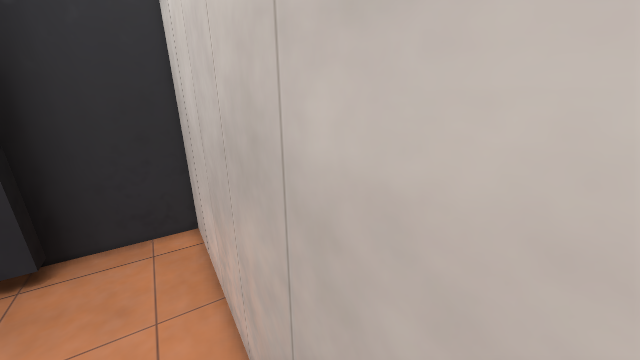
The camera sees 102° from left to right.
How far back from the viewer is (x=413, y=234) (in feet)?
0.34

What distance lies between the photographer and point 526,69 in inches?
2.48

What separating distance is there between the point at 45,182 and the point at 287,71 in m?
0.94

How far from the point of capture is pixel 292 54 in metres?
0.16

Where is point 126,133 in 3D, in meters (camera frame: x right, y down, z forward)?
(-0.594, -0.143, 0.800)

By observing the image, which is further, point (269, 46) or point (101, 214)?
point (101, 214)

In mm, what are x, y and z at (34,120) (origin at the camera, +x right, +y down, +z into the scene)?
(-754, -157, 689)

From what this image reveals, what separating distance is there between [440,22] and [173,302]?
77.5 cm

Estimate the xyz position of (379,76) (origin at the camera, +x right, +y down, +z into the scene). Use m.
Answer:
(0.023, -0.041, 0.103)

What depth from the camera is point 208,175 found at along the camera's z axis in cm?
53.9

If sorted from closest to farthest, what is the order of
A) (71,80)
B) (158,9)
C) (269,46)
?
(269,46) < (71,80) < (158,9)

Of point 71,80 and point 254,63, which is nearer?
point 254,63

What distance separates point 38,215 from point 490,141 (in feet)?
3.57

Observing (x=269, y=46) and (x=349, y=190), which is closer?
(x=349, y=190)

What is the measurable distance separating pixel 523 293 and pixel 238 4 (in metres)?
0.26

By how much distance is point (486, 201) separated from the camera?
7.6cm

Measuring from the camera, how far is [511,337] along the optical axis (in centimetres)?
7.7

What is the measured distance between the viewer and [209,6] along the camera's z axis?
0.30 metres

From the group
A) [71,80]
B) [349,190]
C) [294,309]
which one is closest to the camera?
[349,190]

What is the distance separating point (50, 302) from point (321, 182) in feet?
2.90

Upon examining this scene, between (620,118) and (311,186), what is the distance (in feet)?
0.44

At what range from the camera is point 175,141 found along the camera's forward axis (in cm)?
87.6

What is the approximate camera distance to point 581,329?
0.06 meters
